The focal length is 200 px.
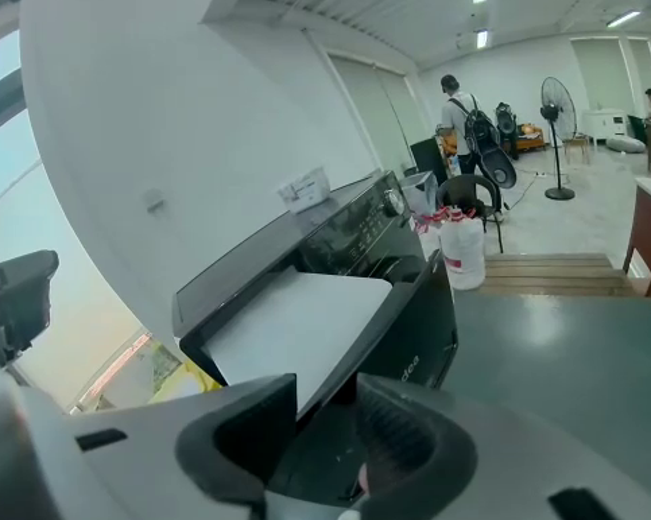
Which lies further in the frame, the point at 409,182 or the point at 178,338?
the point at 409,182

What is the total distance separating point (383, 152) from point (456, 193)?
125.3 cm

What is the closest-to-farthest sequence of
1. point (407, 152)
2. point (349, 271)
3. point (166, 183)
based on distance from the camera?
point (349, 271)
point (166, 183)
point (407, 152)

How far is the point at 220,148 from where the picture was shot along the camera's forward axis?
97.5 cm

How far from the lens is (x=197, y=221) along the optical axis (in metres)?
0.90

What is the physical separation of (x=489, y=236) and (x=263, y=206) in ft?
6.66

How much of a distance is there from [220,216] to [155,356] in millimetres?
978

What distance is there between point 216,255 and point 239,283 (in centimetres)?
84.0

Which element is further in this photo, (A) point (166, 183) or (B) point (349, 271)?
(A) point (166, 183)

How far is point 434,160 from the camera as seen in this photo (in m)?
2.48

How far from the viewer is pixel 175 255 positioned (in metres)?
0.82

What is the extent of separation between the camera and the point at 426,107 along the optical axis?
3523mm

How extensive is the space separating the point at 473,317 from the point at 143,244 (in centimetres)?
165.6

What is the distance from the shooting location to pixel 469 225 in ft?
3.27

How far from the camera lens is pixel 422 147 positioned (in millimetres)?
2490

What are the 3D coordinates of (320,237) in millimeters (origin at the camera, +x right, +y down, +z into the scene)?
(-8, -34, 312)

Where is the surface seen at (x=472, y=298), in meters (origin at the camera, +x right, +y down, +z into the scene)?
(0.864, 0.213, 1.024)

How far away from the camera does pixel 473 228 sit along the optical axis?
3.252 feet

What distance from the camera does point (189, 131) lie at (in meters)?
0.85

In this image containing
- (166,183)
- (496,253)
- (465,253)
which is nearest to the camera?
(166,183)

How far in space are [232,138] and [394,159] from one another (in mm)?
2412

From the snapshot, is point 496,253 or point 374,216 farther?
point 496,253

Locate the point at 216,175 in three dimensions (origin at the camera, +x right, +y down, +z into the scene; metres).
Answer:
(-0.569, -0.449, 0.964)
